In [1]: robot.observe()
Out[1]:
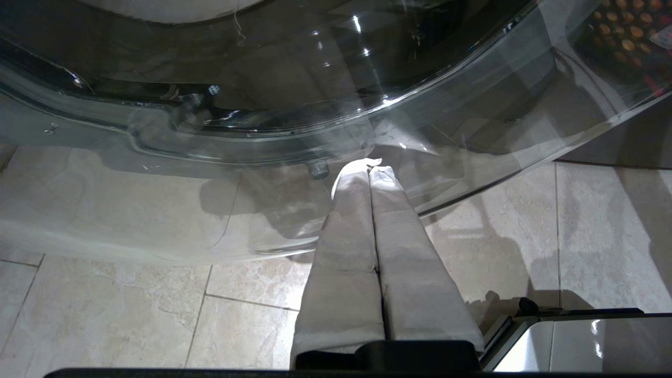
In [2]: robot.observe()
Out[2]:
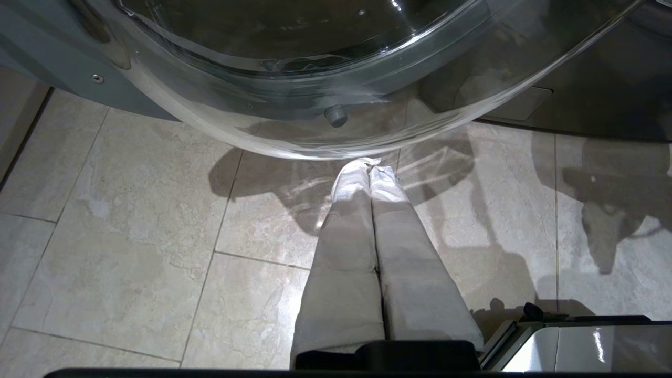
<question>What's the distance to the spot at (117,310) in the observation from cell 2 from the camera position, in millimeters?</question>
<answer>Approximately 675 mm.</answer>
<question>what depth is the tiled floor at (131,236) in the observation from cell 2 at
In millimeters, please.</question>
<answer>Approximately 720 mm.</answer>
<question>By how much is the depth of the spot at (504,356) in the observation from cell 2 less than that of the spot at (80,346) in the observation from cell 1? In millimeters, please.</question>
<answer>235 mm.</answer>
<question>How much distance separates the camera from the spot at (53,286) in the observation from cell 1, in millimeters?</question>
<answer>Approximately 687 mm.</answer>
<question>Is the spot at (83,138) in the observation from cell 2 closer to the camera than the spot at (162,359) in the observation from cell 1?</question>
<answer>No.</answer>
